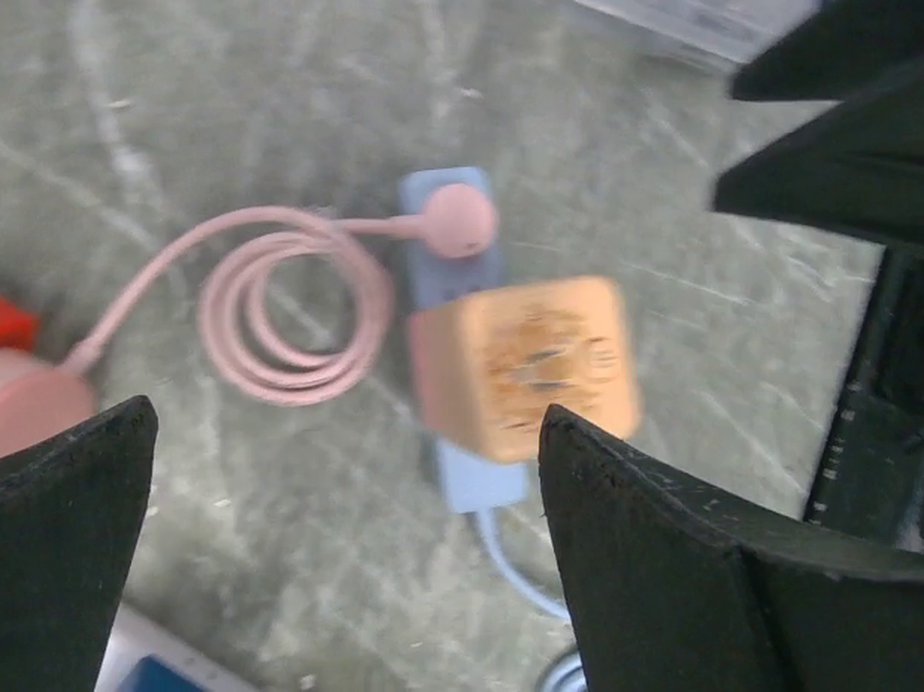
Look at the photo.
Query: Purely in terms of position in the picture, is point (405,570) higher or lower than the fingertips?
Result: Lower
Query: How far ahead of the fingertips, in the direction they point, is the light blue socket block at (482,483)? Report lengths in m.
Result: 0.068m
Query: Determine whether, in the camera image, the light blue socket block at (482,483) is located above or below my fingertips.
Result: Below
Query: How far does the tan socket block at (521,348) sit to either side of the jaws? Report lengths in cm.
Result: Right by 5.3cm
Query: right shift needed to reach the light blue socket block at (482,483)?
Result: Yes
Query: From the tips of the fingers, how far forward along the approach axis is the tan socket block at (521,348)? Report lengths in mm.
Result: 47mm
